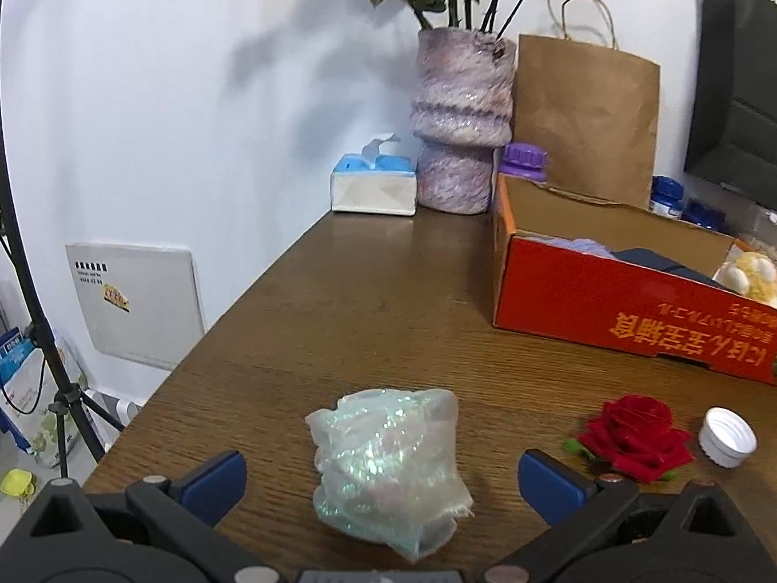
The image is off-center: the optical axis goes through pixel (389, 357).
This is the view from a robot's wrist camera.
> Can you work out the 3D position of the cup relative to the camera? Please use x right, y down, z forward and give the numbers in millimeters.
(2, 38, 135)
